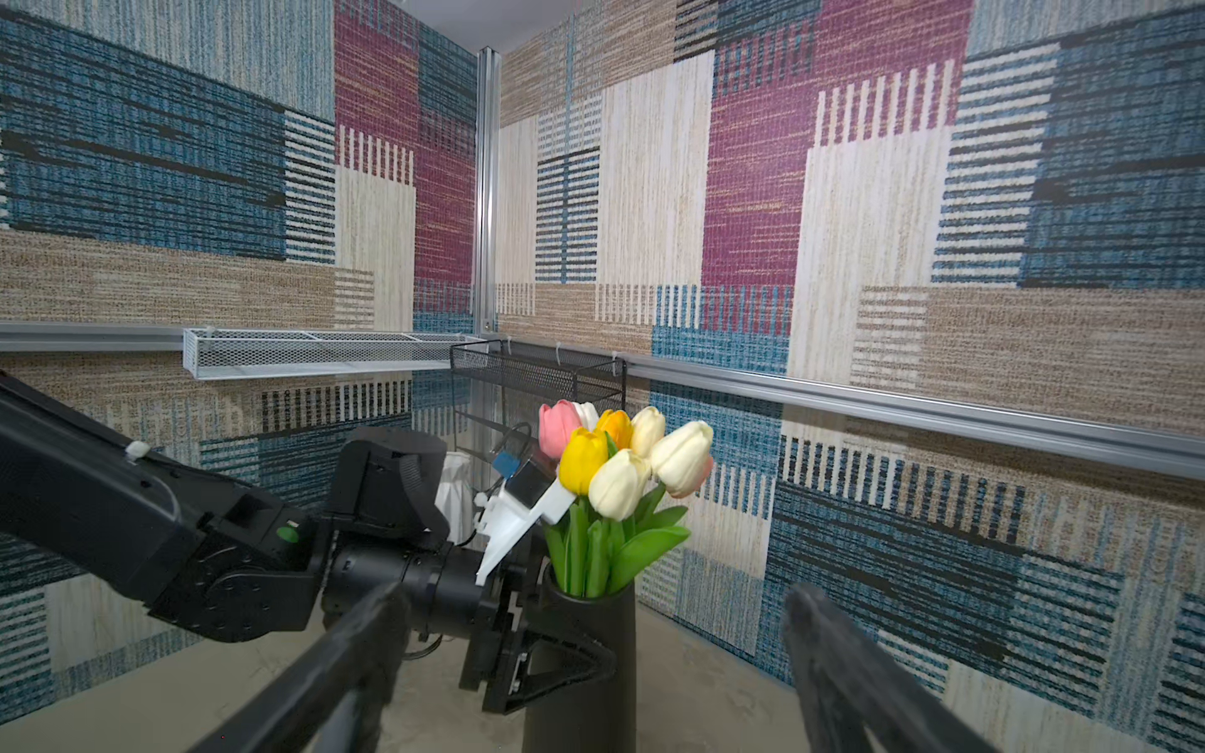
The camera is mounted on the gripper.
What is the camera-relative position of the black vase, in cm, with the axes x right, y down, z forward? [-0.9, 23.9, 31.0]
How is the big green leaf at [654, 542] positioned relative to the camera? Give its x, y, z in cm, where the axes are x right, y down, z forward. [4.0, 10.9, 28.8]
